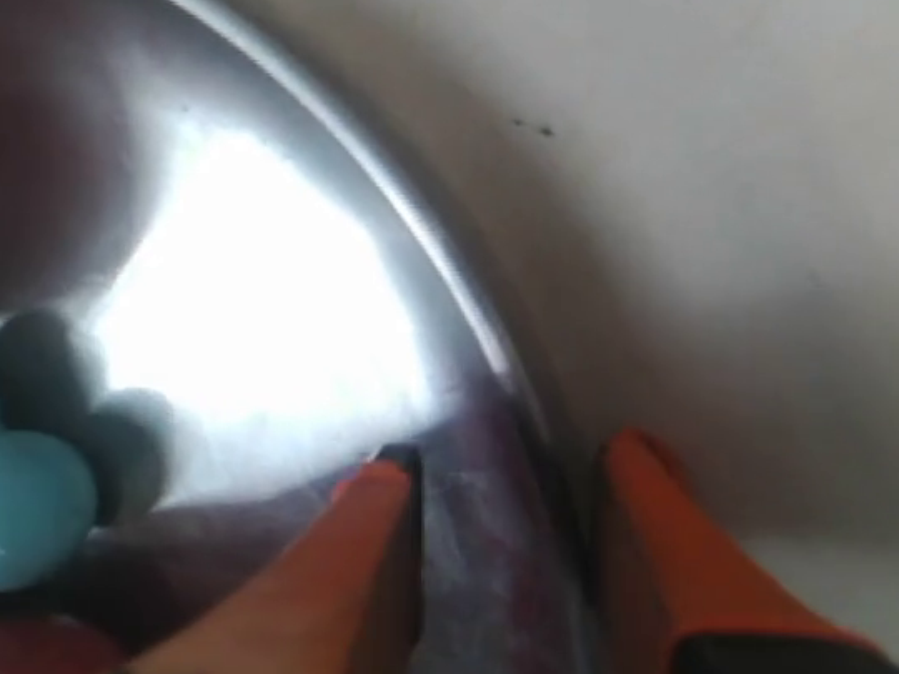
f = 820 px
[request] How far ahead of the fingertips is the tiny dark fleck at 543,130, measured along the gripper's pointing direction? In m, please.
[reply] 0.032 m.
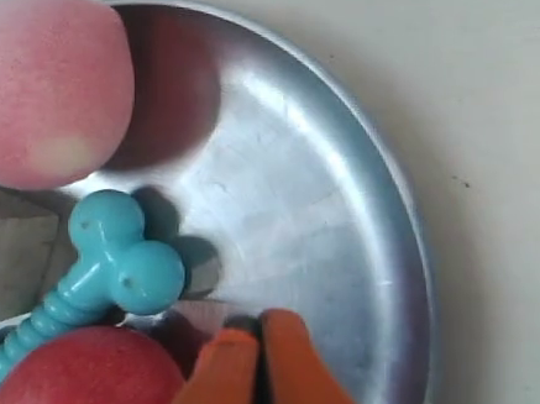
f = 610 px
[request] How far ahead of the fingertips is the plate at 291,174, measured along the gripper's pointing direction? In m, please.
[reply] 0.128 m.
